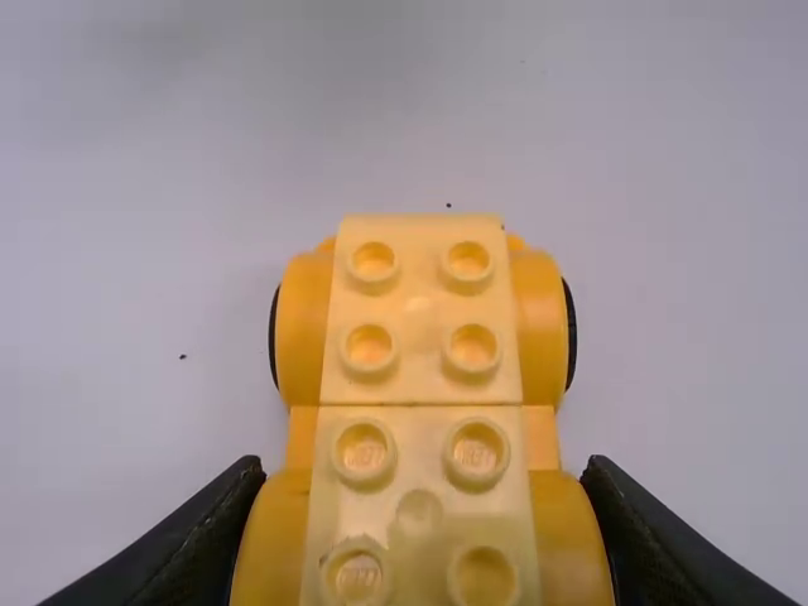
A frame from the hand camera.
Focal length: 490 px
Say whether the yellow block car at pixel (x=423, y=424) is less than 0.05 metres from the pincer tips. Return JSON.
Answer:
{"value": true}
